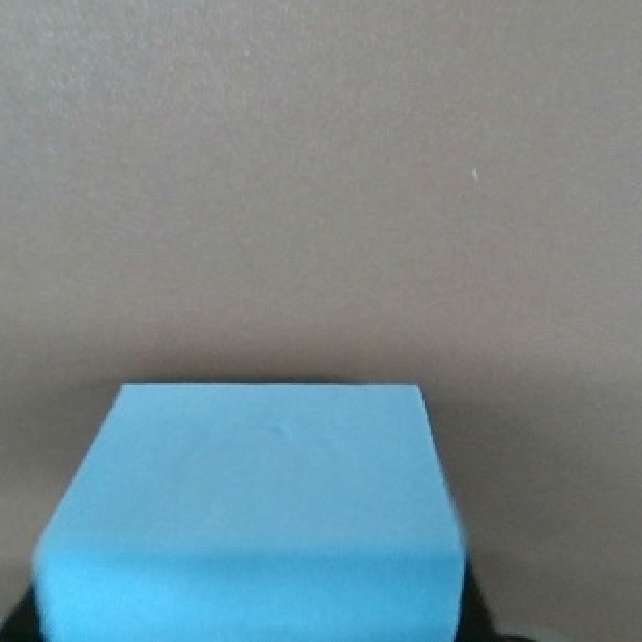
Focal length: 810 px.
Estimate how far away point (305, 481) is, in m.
0.132
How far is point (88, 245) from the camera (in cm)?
16.8
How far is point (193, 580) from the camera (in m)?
0.116
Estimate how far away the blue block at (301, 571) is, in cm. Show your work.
Actual size ≈ 6.1 cm
Edges: (36, 571), (462, 571)
Size in the image = 462 - 36 = 426 px
Depth = focal length * actual size / size in the image = 810 * 6.1 / 426 = 11.6 cm
